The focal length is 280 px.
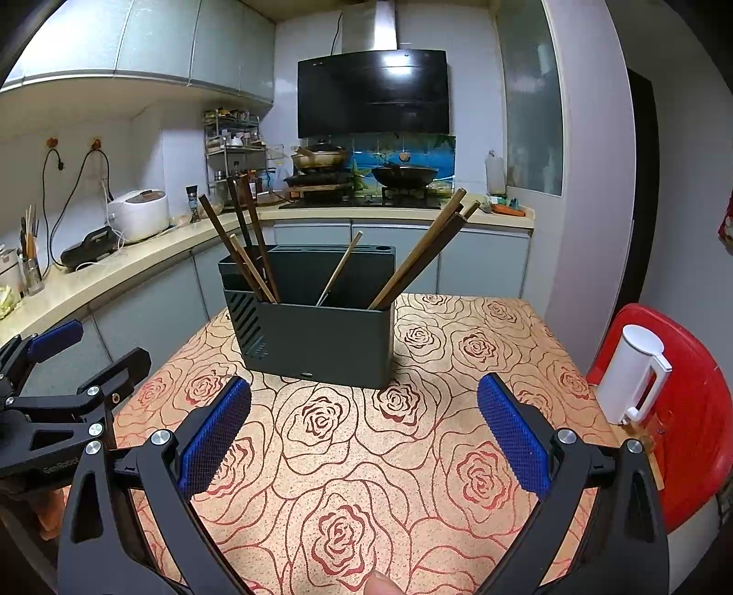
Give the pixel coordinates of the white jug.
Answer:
(635, 375)

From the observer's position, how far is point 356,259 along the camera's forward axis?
0.317 m

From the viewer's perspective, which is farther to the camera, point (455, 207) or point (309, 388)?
point (309, 388)

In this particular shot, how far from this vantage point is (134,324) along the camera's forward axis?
60.0 cm

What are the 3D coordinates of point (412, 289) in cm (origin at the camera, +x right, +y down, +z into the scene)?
(20.8, -4.4, 120.3)

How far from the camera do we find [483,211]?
3.624 ft

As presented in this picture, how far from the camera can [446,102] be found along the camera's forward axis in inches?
46.19

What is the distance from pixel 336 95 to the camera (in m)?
1.257

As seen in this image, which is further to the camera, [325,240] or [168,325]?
[325,240]

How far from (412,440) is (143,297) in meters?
0.792

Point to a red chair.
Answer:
(687,412)

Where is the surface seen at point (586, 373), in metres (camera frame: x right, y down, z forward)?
(0.931, 0.307, 0.881)

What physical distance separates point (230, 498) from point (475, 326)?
44.8cm

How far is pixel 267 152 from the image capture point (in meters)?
1.574

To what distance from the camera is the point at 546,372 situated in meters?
0.344

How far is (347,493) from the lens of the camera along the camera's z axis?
21.4 centimetres

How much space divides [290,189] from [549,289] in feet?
3.786

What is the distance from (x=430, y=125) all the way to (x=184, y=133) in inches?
50.13

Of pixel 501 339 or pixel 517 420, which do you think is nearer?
pixel 517 420
